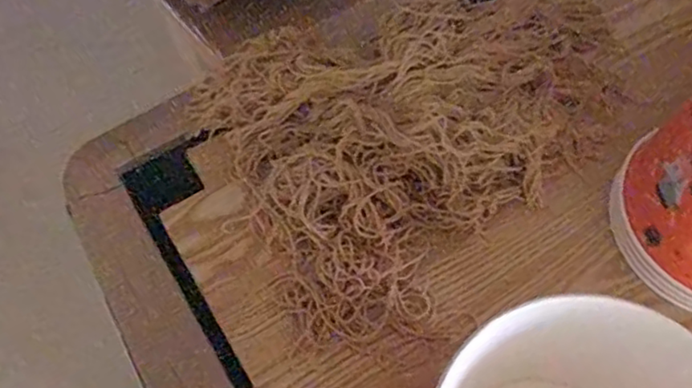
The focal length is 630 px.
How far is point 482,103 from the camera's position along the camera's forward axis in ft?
1.599

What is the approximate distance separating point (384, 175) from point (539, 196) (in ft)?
0.428

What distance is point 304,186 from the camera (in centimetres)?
46.9

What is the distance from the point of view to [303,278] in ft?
1.519

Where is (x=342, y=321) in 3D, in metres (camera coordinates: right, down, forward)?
(-0.002, 0.093, 0.449)

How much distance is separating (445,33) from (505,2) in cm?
8.9

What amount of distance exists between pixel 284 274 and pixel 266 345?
0.054m

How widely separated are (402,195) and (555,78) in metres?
0.183

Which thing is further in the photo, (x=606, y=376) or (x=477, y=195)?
(x=477, y=195)

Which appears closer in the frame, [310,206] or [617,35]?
[310,206]

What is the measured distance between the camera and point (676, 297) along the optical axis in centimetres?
44.3

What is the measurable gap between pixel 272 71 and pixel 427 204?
0.163m

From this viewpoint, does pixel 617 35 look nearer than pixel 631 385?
No

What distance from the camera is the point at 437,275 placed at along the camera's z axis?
0.466 meters

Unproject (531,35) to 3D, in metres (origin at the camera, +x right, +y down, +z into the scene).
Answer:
(0.163, -0.138, 0.543)

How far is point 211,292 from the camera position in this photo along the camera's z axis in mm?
478

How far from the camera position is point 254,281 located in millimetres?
475

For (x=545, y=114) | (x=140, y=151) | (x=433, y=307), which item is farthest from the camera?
(x=140, y=151)

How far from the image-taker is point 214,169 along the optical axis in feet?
1.687

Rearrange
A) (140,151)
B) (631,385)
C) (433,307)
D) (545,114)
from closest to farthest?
(631,385), (433,307), (545,114), (140,151)

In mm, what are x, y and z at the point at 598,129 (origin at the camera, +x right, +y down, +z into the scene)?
(215, -55, 519)

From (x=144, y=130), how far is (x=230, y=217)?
0.127 meters

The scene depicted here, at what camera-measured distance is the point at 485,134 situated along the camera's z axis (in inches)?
18.57
